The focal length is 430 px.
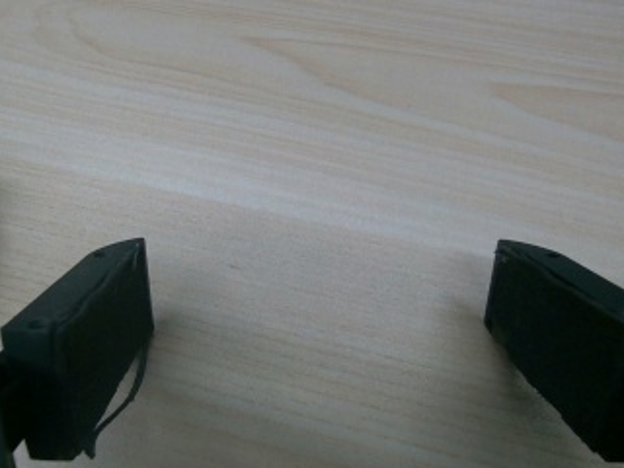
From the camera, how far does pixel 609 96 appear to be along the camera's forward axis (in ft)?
0.477

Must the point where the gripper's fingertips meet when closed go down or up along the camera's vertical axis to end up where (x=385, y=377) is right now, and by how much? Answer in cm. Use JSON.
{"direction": "down", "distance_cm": 2.6}

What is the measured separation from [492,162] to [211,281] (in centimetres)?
8.9

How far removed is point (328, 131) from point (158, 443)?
0.315ft

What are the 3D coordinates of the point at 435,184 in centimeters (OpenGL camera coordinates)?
(3.5, 1.4, -12.5)

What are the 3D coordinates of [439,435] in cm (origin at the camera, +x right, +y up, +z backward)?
(2.7, -4.3, -9.3)

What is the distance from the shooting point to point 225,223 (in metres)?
0.115

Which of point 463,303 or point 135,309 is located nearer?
point 135,309

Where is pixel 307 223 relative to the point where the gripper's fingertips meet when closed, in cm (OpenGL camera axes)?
(-0.2, 0.9, -0.3)

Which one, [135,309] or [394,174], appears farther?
[394,174]

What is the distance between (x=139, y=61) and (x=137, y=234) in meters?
0.070

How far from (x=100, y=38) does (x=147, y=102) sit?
4.0 cm

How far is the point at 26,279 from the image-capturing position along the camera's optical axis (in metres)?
0.103

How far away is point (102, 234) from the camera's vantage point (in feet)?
0.364

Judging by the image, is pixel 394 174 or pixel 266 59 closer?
pixel 394 174

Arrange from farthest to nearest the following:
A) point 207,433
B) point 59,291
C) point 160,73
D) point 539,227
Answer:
point 160,73 → point 539,227 → point 207,433 → point 59,291

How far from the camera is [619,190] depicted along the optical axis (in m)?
0.127

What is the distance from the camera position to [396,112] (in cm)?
13.8

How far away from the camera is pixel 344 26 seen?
0.516ft

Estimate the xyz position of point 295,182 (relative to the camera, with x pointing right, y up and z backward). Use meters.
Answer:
(-0.005, 0.015, -0.122)

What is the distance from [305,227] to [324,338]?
0.031m

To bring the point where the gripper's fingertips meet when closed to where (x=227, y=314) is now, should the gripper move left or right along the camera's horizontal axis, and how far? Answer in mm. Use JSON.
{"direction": "left", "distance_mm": 22}

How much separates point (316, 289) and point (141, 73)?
3.83 inches

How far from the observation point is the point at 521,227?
4.70 inches

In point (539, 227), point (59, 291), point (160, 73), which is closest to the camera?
point (59, 291)

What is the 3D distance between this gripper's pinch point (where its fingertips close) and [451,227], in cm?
3.8

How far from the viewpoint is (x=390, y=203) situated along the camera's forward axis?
0.121 metres
